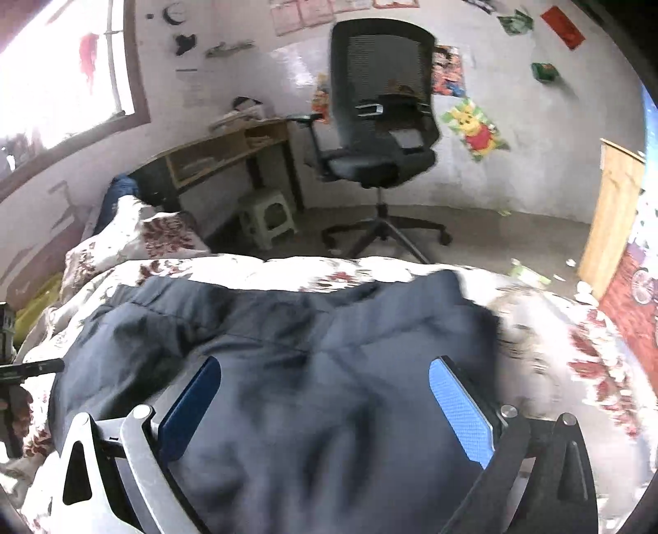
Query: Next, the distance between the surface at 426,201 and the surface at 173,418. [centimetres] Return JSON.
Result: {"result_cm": 177.4}
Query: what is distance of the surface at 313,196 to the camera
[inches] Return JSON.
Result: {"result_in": 69.6}
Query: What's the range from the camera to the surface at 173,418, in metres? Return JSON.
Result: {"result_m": 0.068}
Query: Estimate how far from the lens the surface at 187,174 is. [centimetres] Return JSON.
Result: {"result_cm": 76.3}
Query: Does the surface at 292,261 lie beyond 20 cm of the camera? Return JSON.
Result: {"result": true}
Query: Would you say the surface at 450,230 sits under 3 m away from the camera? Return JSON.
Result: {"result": true}
